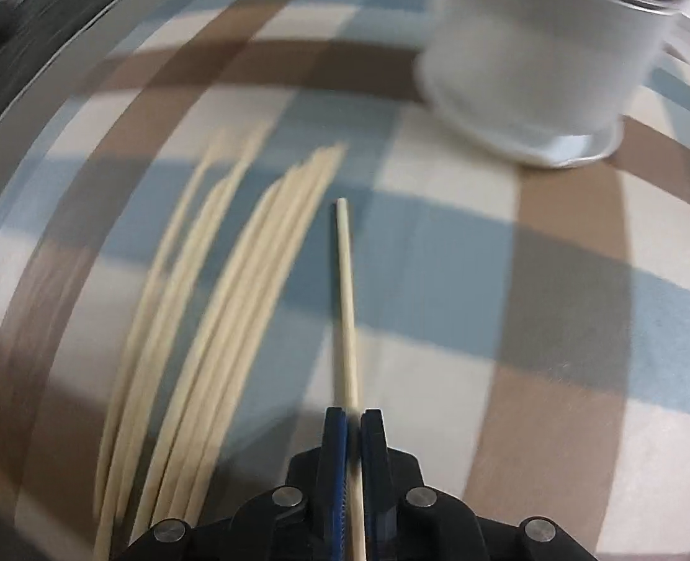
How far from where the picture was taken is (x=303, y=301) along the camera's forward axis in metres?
0.128

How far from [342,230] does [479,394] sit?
7.5 cm

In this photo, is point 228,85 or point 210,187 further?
point 228,85

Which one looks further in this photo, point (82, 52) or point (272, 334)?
point (82, 52)

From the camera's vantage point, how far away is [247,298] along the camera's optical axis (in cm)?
13.5

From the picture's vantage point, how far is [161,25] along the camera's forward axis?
0.259 meters

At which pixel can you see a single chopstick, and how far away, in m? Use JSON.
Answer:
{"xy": [346, 288], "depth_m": 0.128}

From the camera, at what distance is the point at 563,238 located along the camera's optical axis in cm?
14.0

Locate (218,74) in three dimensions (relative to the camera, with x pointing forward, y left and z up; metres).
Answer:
(0.203, 0.077, 0.129)

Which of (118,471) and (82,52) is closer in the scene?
(118,471)

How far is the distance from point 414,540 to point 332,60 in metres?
0.228

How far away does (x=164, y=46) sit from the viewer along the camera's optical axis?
23.5cm

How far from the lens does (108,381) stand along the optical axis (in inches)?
4.97

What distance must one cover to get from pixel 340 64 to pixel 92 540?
26.2 cm

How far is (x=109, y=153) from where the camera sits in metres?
0.183

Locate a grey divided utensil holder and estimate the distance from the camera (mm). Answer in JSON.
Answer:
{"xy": [537, 65], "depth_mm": 125}

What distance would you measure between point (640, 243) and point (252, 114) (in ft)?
0.651

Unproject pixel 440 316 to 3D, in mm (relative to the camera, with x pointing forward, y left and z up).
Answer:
(128, -33, -12)

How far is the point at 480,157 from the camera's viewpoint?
159 mm
